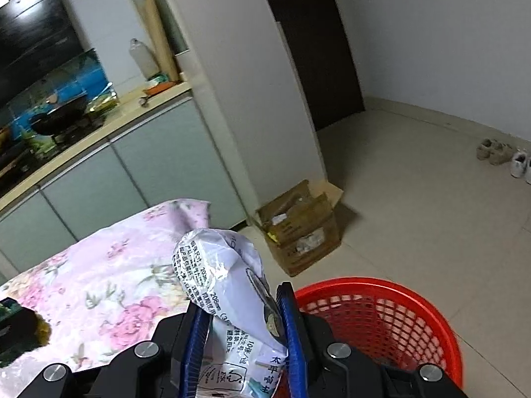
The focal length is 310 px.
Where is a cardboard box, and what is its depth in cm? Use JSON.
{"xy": [299, 228], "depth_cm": 109.9}
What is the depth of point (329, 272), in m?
1.137
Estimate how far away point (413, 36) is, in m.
1.421
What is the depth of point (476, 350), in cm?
65.7
